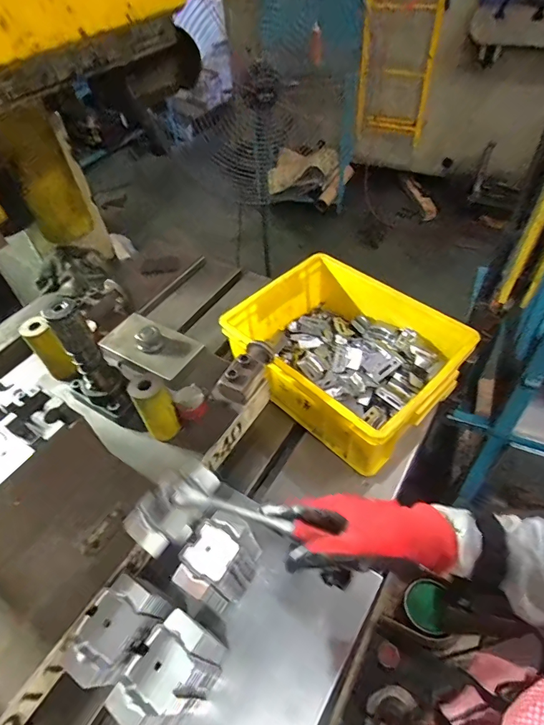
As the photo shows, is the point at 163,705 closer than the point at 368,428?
Yes

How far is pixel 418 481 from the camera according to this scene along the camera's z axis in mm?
1691

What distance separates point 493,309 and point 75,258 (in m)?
0.888

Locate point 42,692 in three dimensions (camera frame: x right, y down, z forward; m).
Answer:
(-0.223, 0.321, 0.406)

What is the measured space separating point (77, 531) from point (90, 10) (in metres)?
0.497

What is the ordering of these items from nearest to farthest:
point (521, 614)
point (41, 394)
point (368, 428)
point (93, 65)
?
point (93, 65), point (521, 614), point (41, 394), point (368, 428)

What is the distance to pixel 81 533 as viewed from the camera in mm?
482

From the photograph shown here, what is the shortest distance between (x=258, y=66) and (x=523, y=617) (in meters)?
1.659

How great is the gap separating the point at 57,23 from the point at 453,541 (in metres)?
0.415

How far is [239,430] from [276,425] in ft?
0.371

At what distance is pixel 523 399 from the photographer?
1067 mm

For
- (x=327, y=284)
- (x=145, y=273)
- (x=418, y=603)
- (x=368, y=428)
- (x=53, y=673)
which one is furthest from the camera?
(x=145, y=273)

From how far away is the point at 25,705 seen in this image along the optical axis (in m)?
0.393

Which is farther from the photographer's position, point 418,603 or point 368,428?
point 418,603

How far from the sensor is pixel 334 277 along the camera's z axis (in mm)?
816

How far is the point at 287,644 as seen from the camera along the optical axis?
514 mm

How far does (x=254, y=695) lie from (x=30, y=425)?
40.0cm

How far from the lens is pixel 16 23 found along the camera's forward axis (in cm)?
11.1

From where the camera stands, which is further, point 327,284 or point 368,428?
point 327,284

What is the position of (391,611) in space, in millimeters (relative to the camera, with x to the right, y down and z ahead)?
(174, 364, 609)

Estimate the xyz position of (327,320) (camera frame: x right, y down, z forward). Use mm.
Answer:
(107, -81, 807)

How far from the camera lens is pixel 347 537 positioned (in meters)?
0.364

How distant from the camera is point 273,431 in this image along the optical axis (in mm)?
684
